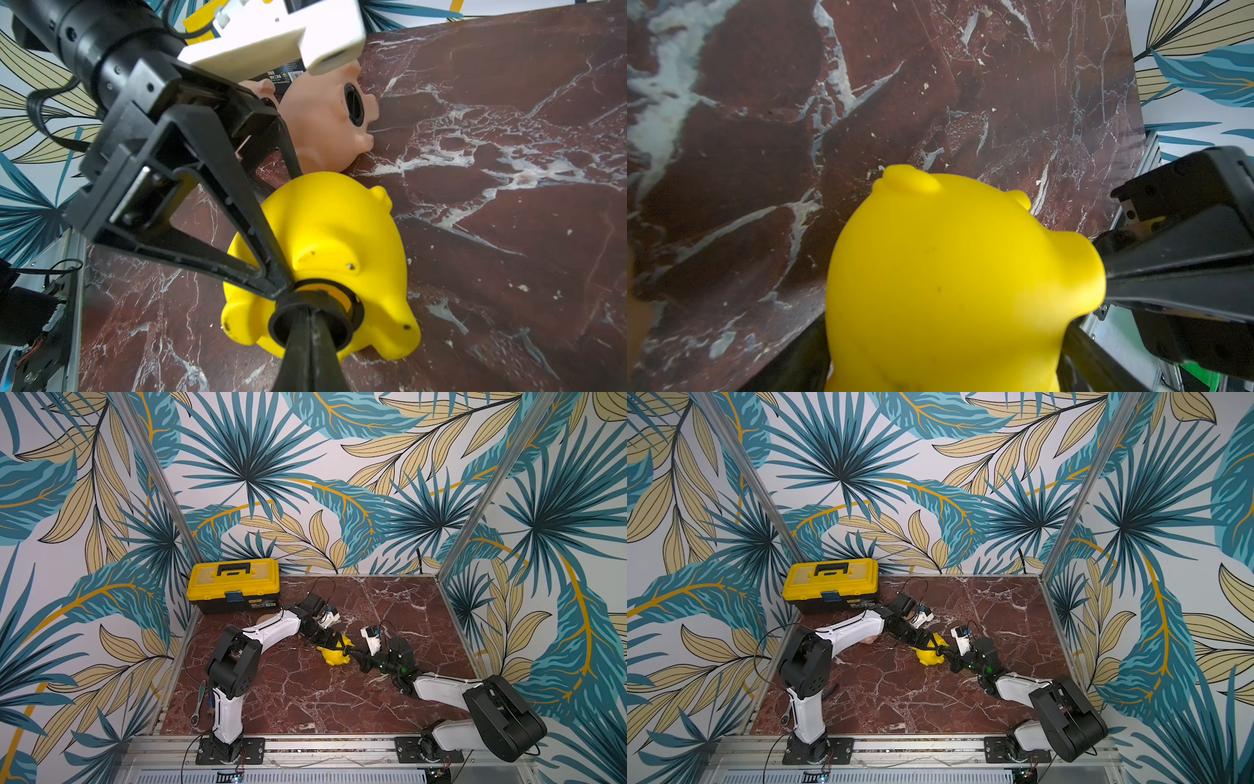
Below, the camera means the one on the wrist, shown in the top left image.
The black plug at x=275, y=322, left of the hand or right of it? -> left
